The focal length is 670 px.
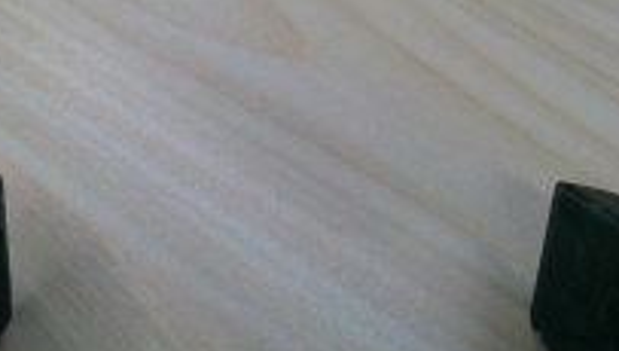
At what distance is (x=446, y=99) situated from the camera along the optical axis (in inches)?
5.05

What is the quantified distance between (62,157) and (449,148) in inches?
2.71

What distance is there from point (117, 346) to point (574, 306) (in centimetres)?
6.3

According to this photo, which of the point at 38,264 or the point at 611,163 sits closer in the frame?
the point at 38,264

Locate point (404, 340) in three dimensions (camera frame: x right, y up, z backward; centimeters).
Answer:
(1.4, -2.5, -10.6)

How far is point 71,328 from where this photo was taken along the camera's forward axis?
0.325ft

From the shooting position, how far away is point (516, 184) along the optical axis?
0.400 ft

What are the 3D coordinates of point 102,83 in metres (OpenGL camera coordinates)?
(-0.039, 0.017, -0.119)

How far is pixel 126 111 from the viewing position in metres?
0.117

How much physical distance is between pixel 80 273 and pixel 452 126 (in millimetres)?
71

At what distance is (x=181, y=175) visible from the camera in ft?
0.372

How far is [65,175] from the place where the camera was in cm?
11.0

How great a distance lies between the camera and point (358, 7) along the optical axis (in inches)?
5.36

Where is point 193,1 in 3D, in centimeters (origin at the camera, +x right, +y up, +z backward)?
(-2.3, 3.5, -13.1)

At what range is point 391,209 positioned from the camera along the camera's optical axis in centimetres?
11.6

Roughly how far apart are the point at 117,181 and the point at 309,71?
0.138 ft

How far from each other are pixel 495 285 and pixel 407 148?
1.08 inches

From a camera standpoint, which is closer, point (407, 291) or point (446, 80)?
point (407, 291)

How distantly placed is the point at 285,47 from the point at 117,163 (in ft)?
0.132

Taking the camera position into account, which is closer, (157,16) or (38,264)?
(38,264)

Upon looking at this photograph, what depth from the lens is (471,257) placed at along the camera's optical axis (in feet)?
0.375
